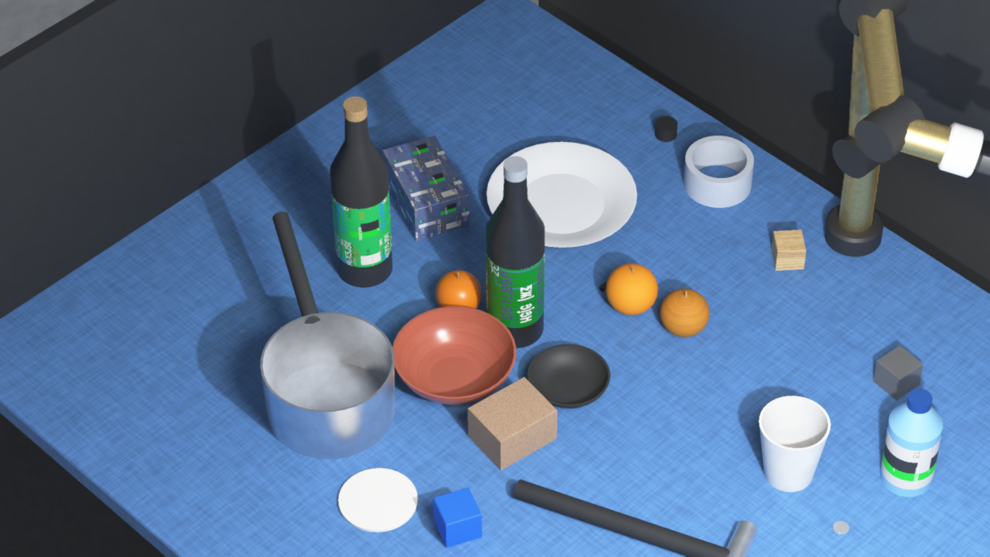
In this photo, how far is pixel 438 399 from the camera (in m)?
3.304

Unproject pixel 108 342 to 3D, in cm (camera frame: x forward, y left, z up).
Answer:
(343.2, 51.2, -8.5)

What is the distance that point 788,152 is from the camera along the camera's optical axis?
12.444 ft

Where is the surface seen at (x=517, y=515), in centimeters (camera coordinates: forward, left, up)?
(322.8, -2.8, -29.6)

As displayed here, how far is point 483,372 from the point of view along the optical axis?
3.386 meters

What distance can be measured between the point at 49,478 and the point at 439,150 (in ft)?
2.450

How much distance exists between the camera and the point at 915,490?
3.236m

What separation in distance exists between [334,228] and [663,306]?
452 mm

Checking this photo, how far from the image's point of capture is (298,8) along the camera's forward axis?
358.1 centimetres

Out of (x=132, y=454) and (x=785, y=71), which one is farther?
(x=785, y=71)

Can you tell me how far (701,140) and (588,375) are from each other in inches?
17.18

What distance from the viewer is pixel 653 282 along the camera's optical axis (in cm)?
343.2

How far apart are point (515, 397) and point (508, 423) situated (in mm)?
43

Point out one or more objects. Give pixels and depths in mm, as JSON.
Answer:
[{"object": "bowl", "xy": [454, 354], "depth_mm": 3408}, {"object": "box", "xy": [426, 188], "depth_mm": 3542}]

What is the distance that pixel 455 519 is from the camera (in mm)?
3164

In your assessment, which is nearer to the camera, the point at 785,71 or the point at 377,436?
the point at 377,436

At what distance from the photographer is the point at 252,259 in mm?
3535
